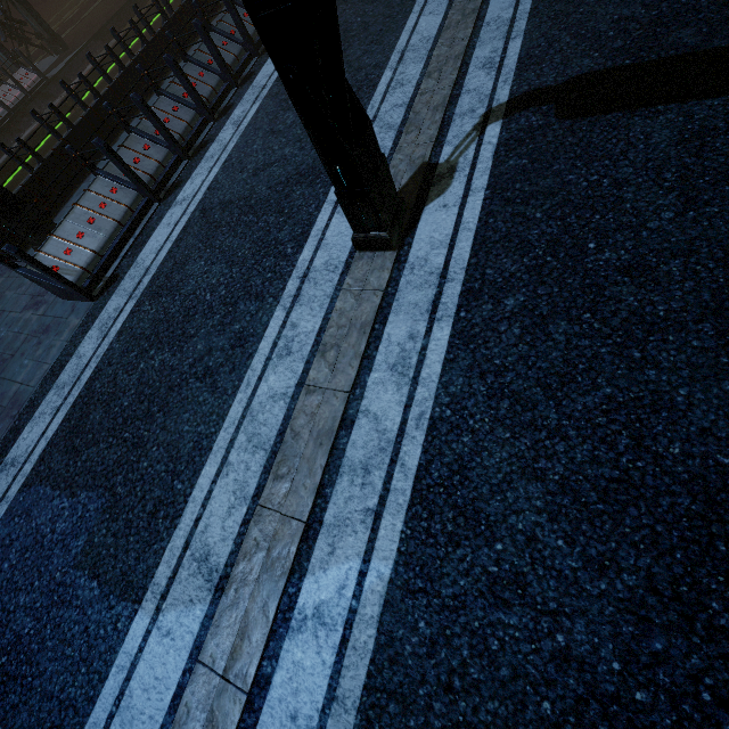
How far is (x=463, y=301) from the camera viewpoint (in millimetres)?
3693

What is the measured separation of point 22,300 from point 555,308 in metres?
9.46

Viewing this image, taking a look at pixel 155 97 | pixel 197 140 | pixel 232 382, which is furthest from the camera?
pixel 155 97

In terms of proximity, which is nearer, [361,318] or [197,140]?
[361,318]

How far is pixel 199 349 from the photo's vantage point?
15.6 feet

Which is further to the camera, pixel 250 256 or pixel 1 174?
pixel 1 174

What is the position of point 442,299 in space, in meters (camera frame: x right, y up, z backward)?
(0.81, 0.68, -3.79)

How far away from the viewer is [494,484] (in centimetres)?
284

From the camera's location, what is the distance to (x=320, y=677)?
266 centimetres

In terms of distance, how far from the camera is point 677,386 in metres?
2.71

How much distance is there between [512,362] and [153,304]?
5.21 meters

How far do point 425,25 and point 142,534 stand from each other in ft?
29.7

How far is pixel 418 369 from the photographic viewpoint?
352 cm

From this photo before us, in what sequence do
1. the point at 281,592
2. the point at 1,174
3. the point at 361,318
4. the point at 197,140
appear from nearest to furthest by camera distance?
the point at 281,592 → the point at 361,318 → the point at 197,140 → the point at 1,174

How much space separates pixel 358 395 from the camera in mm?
3652

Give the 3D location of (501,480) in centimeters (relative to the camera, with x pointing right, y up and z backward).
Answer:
(107, -90, -284)

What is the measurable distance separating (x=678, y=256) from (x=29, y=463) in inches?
306

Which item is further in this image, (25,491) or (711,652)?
(25,491)

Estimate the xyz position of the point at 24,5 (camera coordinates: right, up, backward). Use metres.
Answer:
(-15.84, 16.75, -16.98)

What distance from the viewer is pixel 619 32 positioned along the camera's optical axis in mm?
4711

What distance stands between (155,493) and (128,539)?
1.61ft

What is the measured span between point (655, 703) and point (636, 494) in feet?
3.72

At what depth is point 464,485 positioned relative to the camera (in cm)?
291
